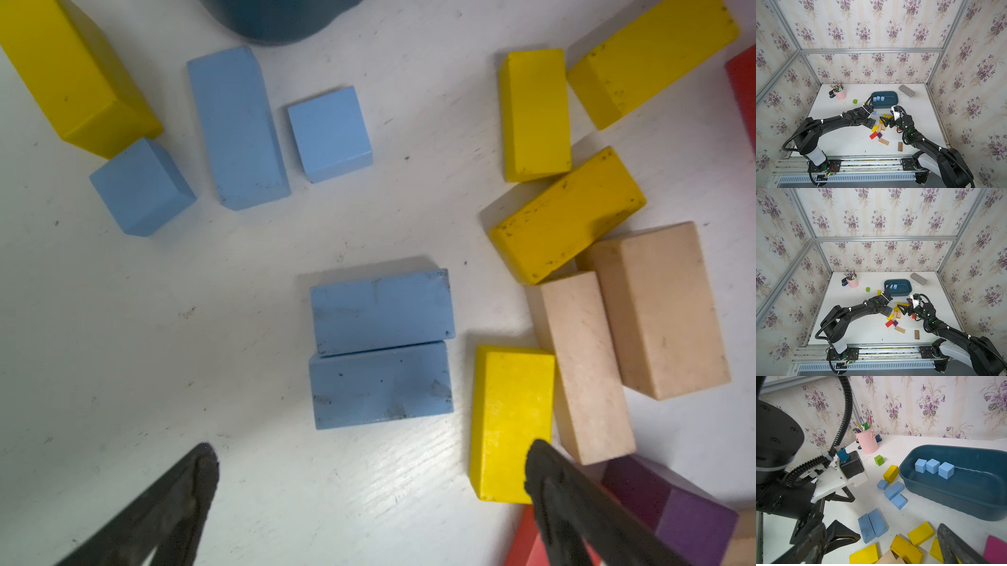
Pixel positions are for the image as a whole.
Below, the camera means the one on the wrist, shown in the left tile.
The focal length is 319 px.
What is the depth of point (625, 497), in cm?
13.5
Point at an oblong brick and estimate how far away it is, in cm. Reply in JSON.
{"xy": [237, 128], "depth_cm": 13.6}
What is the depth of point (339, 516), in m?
0.151
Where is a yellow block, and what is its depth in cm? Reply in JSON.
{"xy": [511, 416], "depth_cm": 13.6}
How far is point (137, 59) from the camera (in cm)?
15.1
